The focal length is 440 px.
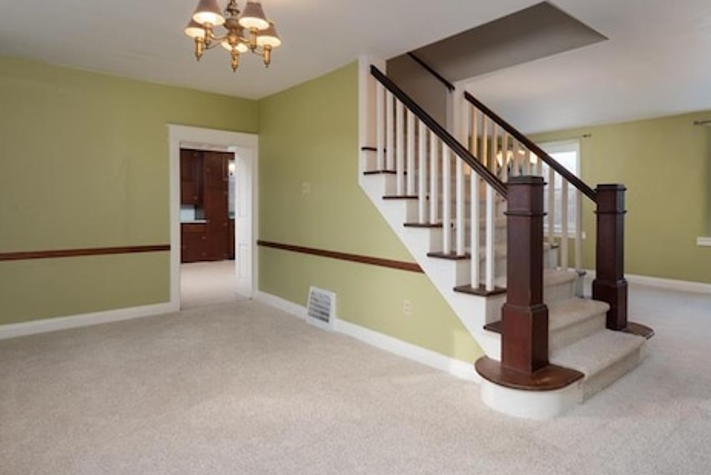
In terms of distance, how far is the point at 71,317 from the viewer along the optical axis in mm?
4113

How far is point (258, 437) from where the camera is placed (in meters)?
2.15

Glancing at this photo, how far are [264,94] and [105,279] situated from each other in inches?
99.2

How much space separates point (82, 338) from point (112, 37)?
244 centimetres

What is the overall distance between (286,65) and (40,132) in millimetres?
2244

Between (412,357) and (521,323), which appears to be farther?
(412,357)

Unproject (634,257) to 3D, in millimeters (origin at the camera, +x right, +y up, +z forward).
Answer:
(3996, -287, 6125)

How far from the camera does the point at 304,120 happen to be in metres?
4.43

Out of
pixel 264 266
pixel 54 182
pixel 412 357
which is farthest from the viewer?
pixel 264 266

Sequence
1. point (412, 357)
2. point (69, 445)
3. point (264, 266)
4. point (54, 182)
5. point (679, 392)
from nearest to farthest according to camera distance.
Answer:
1. point (69, 445)
2. point (679, 392)
3. point (412, 357)
4. point (54, 182)
5. point (264, 266)

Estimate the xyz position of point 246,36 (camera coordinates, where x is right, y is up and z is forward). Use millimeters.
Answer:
(-809, 1499, 3320)

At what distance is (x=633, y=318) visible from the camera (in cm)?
418

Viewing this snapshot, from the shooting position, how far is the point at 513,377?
93.6 inches

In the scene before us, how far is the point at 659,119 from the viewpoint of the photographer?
580 cm

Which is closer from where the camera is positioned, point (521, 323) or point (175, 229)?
point (521, 323)

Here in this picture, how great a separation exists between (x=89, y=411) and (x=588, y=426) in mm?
2661

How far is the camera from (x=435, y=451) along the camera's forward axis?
2001mm

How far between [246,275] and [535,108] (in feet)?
13.8

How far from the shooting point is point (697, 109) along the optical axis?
17.6ft

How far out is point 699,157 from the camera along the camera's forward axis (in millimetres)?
5449

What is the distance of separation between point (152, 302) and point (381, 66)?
325 centimetres

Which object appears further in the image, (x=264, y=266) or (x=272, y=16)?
(x=264, y=266)

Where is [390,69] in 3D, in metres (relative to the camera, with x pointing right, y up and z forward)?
(0.35, 1.62, 4.27)
